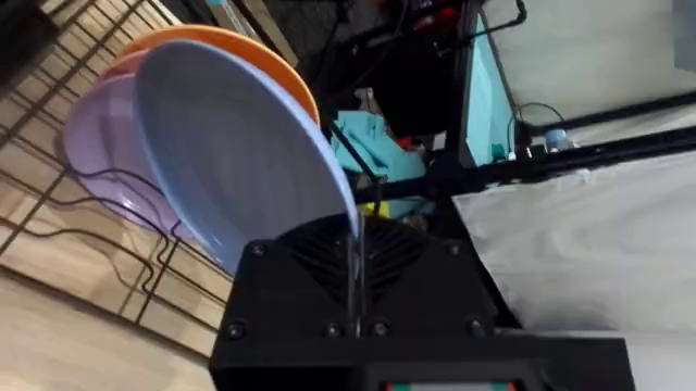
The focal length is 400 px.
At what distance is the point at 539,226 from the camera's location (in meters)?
1.459

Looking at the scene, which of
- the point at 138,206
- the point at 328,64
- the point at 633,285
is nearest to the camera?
the point at 138,206

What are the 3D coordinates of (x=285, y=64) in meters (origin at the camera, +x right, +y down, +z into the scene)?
(-0.052, -0.097, 0.308)

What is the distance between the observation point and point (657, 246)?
1398 mm

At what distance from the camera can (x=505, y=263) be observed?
1624 mm

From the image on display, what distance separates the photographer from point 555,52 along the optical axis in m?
2.742

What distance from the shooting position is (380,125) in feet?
7.609

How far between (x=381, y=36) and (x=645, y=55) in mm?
1711

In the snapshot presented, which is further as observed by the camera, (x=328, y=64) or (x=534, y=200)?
(x=328, y=64)

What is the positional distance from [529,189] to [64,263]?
135.1 centimetres

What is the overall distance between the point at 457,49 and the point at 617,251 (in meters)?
1.262

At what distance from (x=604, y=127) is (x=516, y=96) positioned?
0.645 metres

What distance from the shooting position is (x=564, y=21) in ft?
8.529

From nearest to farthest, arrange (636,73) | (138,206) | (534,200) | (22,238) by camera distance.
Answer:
(22,238) → (138,206) → (534,200) → (636,73)

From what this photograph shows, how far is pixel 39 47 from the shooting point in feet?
1.033

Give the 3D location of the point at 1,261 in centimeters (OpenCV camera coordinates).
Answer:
(-24.4, 5.0, 27.6)

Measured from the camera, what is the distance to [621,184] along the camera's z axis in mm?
1288

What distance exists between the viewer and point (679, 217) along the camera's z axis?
1311 millimetres

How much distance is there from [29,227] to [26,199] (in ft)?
0.069

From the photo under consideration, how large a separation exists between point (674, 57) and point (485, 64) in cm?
125.6

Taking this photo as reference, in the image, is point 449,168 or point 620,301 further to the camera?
point 620,301

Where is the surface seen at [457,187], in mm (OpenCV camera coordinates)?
(377, -9, 1435)

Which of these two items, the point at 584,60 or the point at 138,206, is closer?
the point at 138,206
